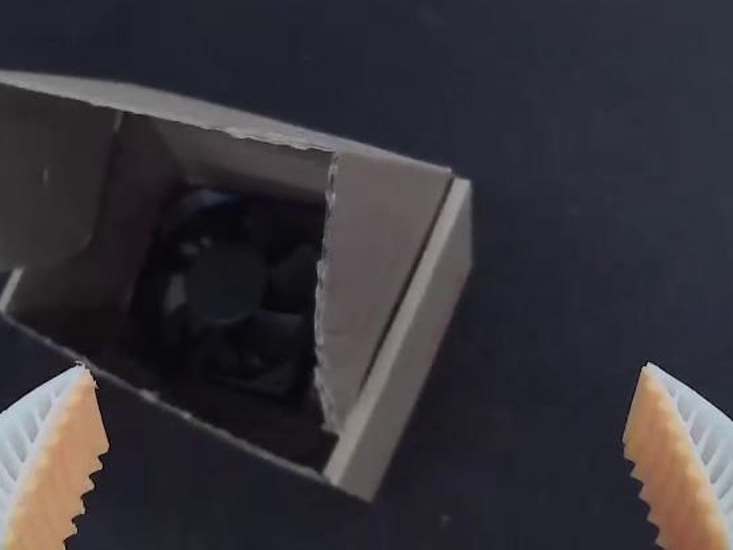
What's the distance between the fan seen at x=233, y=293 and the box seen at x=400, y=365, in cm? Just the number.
11
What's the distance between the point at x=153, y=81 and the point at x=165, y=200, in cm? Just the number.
10
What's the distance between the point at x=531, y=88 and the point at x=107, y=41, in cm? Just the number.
29
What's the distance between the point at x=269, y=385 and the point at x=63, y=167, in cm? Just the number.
14
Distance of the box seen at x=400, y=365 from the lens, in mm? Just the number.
274
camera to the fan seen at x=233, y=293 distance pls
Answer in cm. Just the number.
35
